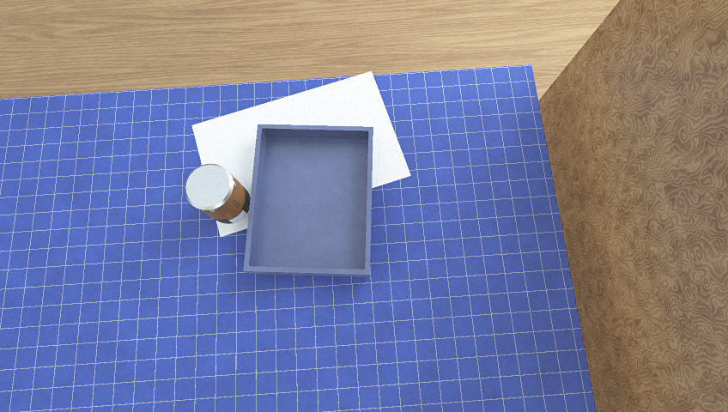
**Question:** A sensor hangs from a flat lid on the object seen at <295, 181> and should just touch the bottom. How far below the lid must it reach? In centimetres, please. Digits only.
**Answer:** 4

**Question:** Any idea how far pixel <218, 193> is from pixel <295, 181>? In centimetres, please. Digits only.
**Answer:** 15

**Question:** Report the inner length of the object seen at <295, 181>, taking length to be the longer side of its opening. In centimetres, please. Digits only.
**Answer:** 24

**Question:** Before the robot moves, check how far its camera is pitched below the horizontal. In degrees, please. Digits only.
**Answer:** 76

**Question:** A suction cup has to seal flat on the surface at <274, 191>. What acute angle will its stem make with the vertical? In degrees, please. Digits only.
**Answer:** 0

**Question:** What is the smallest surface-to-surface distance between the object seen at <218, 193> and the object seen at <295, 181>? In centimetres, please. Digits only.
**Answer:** 1

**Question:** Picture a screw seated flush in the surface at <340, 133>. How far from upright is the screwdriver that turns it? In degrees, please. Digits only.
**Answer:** 87

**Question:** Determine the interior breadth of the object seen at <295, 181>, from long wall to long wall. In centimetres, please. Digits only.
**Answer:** 19

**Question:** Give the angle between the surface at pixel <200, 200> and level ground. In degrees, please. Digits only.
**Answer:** 1

